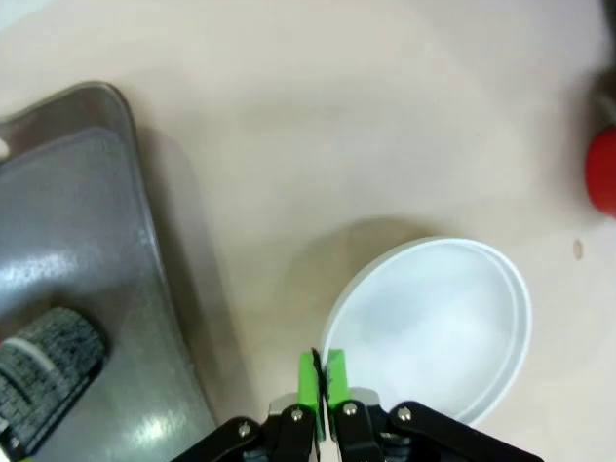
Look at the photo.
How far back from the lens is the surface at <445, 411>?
~7.1 in.
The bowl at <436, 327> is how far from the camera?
~7.1 in.
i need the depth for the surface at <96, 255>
~6.5 in.
